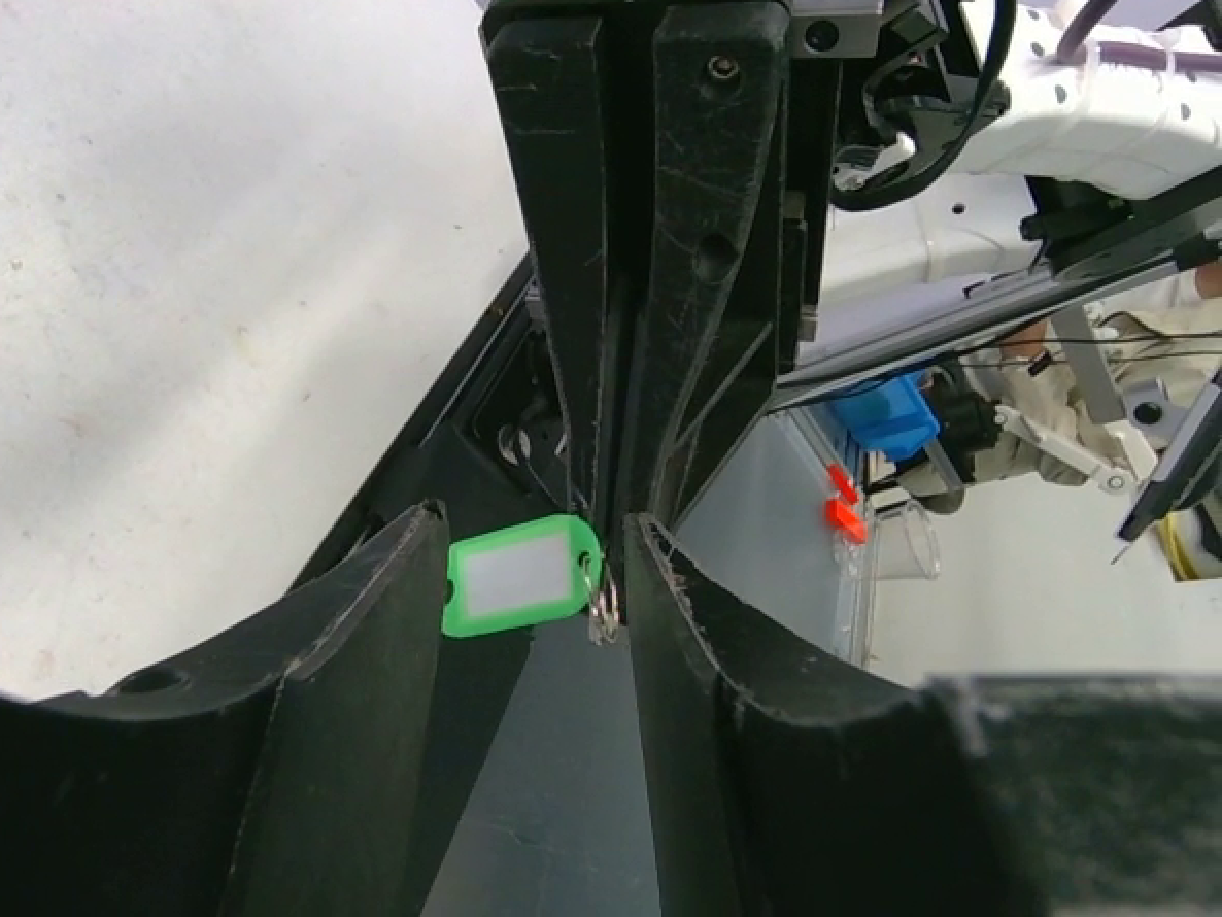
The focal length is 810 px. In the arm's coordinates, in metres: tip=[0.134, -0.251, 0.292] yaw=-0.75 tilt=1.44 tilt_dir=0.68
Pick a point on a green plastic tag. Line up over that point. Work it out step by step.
Green plastic tag: at (524, 575)
Going straight down, the gripper lands at: (26, 692)
Offset right in the picture ≈ 0.020 m
Offset up in the picture ≈ -0.001 m
Picture right, in the arm's axes = (cos(yaw), sin(yaw)) = (cos(-0.75), sin(-0.75)) = (0.732, -0.682)
Picture up, in the arm's axes = (-sin(yaw), cos(yaw)) = (0.682, 0.732)
Move = offset right * picture right + offset up * picture up = 0.020 * (0.732, -0.682) + (-0.001) * (0.682, 0.732) = (0.014, -0.014) m
Target = tip + move = (0.134, -0.251) + (0.014, -0.014) = (0.148, -0.265) m
Length of the move = sqrt(0.014^2 + (-0.014)^2) = 0.01980 m
Lined up before the move (within 0.02 m)? 0.01980 < 0.02, so yes
